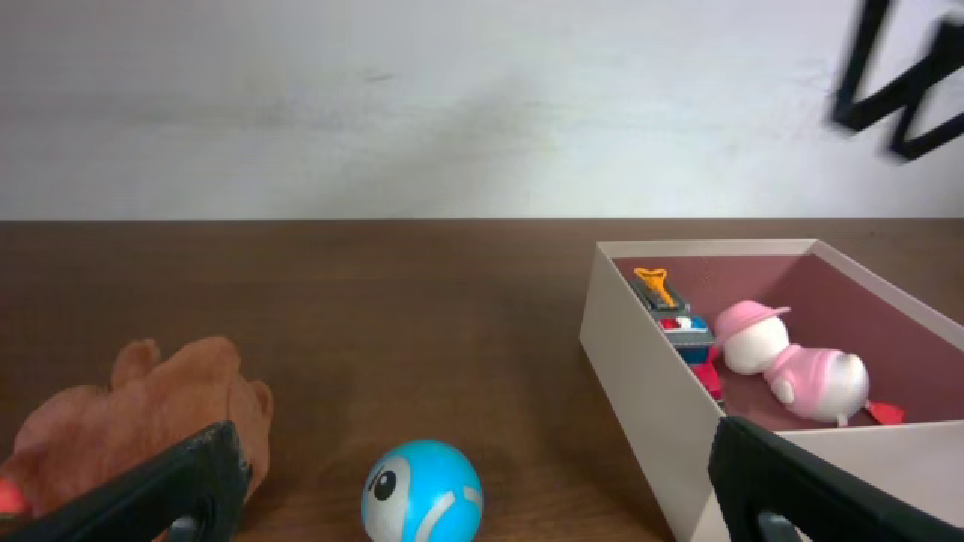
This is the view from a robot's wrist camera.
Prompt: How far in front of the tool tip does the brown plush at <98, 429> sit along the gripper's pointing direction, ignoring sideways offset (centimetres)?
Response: Roughly 9.6 centimetres

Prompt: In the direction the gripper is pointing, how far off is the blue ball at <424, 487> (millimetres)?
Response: Roughly 84 millimetres

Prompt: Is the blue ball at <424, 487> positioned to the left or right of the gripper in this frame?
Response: Left

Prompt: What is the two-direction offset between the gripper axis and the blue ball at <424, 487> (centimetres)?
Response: Left: 2.6 centimetres; down: 11.1 centimetres

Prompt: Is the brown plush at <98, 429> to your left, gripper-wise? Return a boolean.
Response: True

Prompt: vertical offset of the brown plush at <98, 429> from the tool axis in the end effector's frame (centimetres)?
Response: Down: 9.1 centimetres

